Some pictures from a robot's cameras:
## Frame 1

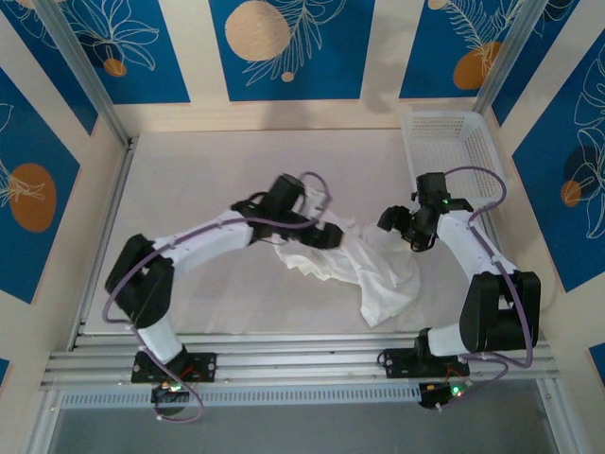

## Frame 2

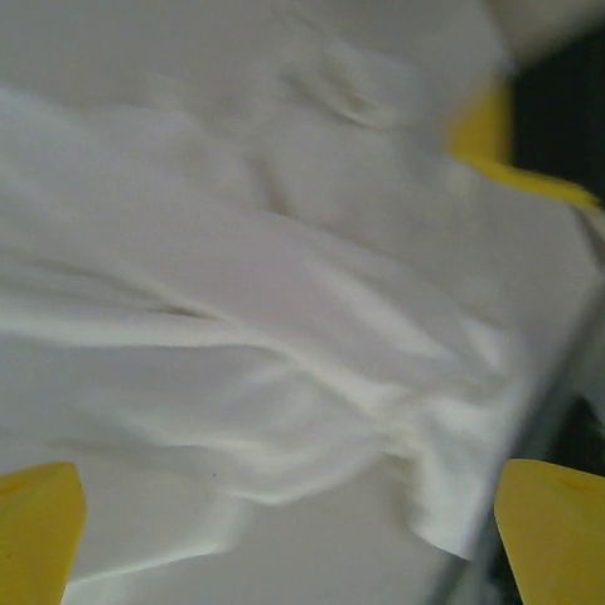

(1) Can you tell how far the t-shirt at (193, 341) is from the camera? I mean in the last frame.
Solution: About 20.8cm
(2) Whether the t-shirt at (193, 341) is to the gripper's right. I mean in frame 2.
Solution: No
